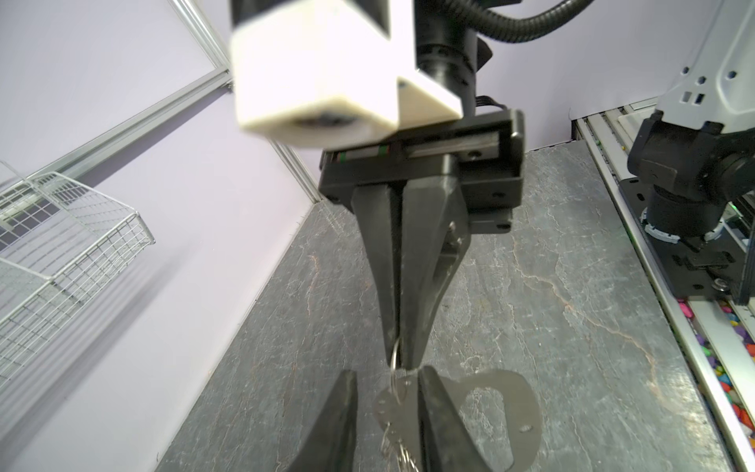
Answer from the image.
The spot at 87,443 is 96mm above the tabletop.
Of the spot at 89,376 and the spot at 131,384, the spot at 131,384 is lower.
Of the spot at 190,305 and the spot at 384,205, the spot at 384,205 is higher.
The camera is 357mm above the tabletop.
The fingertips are 266mm off the tabletop.
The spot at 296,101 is 349mm above the tabletop.
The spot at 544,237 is 0mm above the tabletop.
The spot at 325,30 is 356mm above the tabletop.
